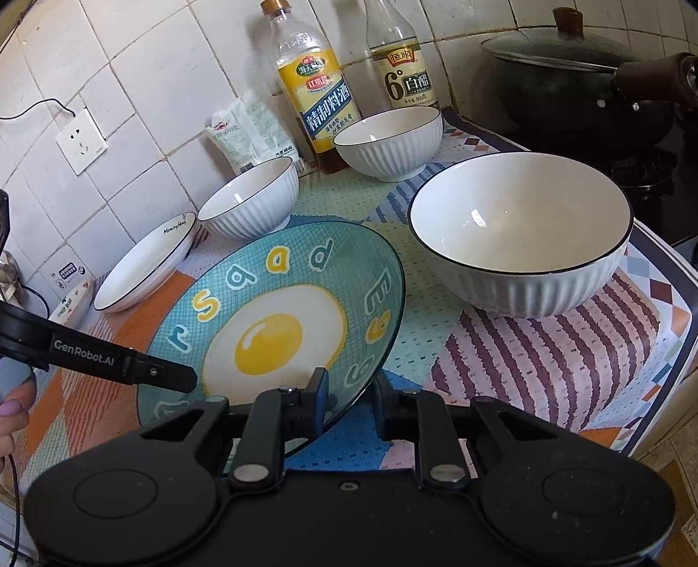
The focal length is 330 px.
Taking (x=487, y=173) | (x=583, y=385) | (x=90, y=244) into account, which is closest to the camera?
(x=583, y=385)

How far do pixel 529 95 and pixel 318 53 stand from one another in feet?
0.832

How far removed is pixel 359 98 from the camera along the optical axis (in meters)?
0.439

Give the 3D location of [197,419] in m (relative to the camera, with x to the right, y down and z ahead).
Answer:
(-0.041, 0.036, 0.078)

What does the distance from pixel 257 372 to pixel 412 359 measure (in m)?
0.096

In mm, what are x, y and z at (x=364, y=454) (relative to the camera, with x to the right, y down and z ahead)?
(8, 81, 142)

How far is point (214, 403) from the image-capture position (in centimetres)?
8.3

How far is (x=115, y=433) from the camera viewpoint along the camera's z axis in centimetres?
21.1

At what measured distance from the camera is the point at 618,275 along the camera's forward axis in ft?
0.506

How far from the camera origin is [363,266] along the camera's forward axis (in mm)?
206

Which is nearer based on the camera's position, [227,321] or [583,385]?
[583,385]

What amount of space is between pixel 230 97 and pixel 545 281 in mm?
477

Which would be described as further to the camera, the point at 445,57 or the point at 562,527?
the point at 445,57

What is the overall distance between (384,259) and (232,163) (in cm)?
34.4

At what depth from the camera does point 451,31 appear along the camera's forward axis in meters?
0.376

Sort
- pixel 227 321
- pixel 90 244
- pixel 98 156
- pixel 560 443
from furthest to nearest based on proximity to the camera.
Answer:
pixel 90 244
pixel 98 156
pixel 227 321
pixel 560 443

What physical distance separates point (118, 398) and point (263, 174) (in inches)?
11.59

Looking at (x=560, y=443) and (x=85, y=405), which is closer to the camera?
(x=560, y=443)

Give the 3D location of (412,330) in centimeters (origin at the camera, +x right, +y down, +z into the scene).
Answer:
(3.6, 2.7, 18.7)

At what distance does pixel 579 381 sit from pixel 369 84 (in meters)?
0.460

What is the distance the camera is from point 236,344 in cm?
22.7

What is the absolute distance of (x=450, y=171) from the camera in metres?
0.190

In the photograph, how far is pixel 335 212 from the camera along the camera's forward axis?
13.18 inches
